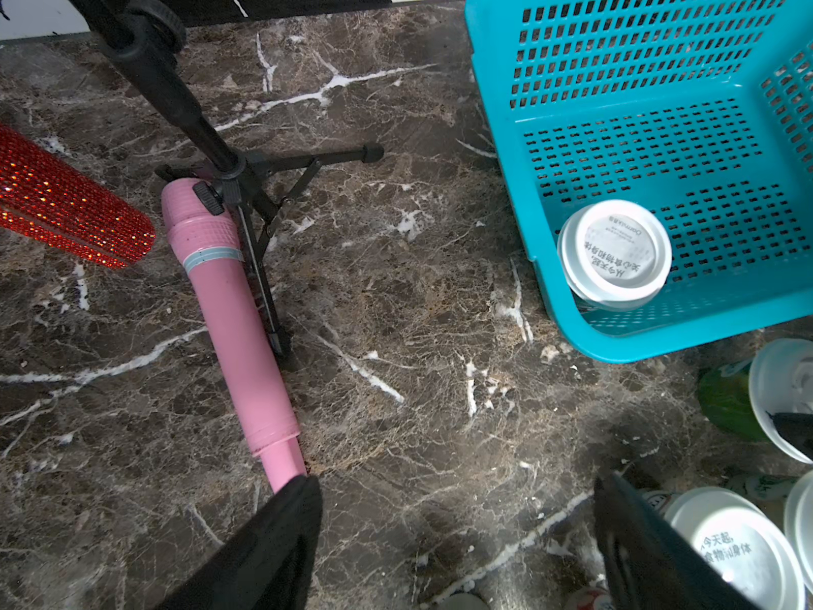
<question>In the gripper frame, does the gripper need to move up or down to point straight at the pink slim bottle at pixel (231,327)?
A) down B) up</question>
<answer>A</answer>
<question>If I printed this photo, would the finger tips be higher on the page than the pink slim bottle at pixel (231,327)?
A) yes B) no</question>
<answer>B</answer>
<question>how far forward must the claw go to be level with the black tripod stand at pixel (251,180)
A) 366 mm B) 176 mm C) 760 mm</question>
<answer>B</answer>
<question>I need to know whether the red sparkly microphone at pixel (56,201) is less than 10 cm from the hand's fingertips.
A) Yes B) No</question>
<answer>B</answer>
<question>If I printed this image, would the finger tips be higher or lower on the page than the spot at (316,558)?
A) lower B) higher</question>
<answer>B</answer>
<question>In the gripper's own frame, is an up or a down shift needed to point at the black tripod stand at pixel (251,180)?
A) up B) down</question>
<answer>A</answer>
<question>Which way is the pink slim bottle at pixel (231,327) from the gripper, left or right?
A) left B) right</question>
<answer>A</answer>
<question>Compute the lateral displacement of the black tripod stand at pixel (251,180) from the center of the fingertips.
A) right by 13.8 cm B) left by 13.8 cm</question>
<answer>B</answer>
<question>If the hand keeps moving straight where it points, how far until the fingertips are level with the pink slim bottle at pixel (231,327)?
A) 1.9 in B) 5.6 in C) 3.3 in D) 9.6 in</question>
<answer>B</answer>
